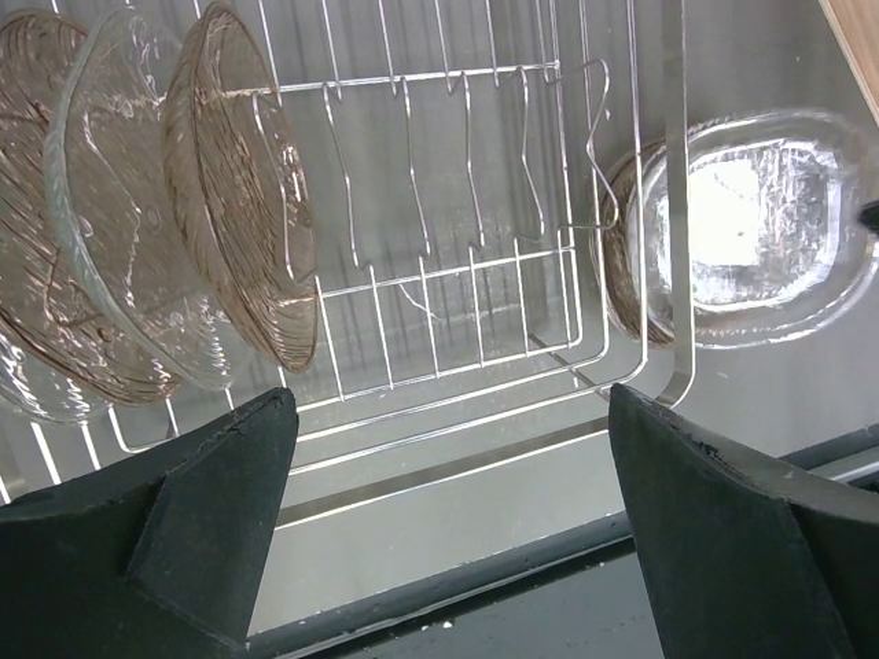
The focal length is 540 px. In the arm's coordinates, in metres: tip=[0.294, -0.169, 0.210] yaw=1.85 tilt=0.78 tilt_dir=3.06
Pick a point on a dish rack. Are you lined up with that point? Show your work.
Dish rack: at (459, 143)
Where the gripper would land if lowered straight down: (351, 317)
Offset right in the image ≈ 0.070 m
Offset up in the image ≈ 0.106 m
Image right, in the arm's axes = (cos(yaw), sin(yaw)) = (cos(1.85), sin(1.85)) = (-0.276, 0.961)
Image up, in the arm's axes = (-sin(yaw), cos(yaw)) = (-0.961, -0.276)
Move = offset right × image right + offset up × image up = 0.070 × (-0.276, 0.961) + 0.106 × (-0.961, -0.276) = (-0.121, 0.038) m
Target = tip + move = (0.294, -0.169) + (-0.121, 0.038) = (0.173, -0.131) m
Distance to move = √((-0.121)² + 0.038²) = 0.127 m
Lined up (within 0.02 m)? 0.127 ≥ 0.02, so no
